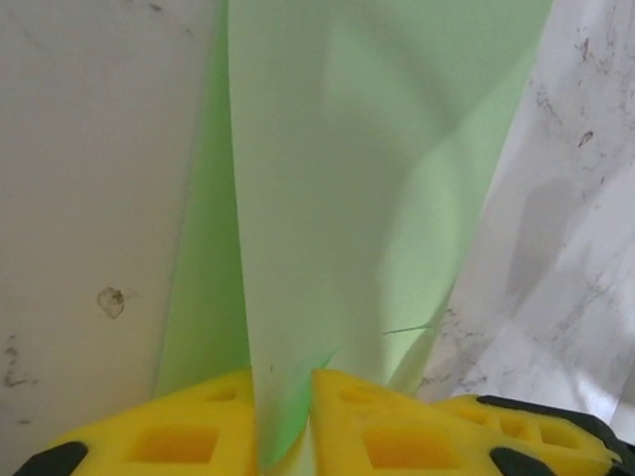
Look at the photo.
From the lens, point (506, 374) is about 0.230m away.
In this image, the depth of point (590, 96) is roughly 0.199m.
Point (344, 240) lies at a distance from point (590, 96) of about 0.145m.
